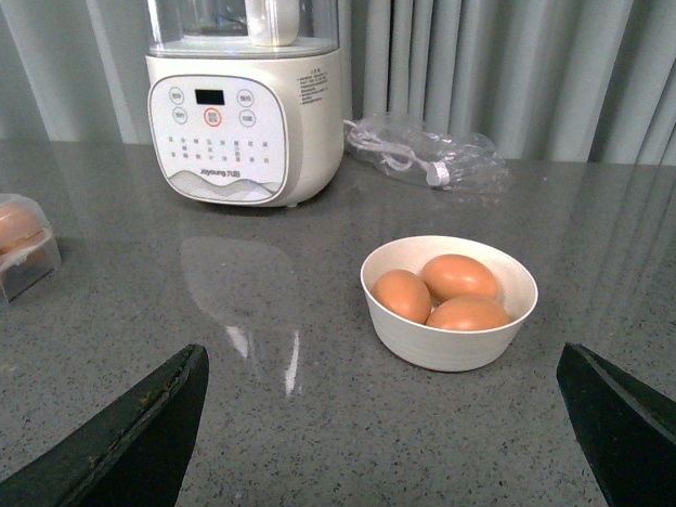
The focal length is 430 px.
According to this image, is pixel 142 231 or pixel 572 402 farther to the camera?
pixel 142 231

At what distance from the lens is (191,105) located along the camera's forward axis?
1.395 feet

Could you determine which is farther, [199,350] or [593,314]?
[593,314]

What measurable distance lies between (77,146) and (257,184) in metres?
0.503

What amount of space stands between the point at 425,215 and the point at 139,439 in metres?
0.450

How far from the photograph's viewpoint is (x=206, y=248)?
1.415ft

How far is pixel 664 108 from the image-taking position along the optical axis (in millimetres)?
616

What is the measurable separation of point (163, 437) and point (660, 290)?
16.45 inches

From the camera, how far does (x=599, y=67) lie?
23.58 inches

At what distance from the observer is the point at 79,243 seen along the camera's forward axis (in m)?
0.444

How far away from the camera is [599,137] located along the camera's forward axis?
26.25 inches

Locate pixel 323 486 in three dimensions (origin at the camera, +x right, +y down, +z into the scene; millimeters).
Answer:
(-7, 118, 214)

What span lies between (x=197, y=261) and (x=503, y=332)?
28.0 centimetres

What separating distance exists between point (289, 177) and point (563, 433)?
33.1cm

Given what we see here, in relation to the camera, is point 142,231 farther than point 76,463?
Yes

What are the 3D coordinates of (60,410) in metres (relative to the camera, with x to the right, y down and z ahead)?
(-0.168, 0.095, 0.257)

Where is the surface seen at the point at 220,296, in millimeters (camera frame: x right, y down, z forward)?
(-98, 36, 359)

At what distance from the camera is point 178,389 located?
0.084 m

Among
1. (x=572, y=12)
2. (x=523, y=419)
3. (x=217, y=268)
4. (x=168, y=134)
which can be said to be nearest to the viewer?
(x=523, y=419)

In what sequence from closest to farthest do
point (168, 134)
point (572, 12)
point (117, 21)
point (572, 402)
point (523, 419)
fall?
point (572, 402) → point (523, 419) → point (168, 134) → point (572, 12) → point (117, 21)

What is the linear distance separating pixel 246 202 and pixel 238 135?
71 millimetres

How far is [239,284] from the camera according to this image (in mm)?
375

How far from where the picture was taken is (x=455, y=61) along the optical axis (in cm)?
62.3
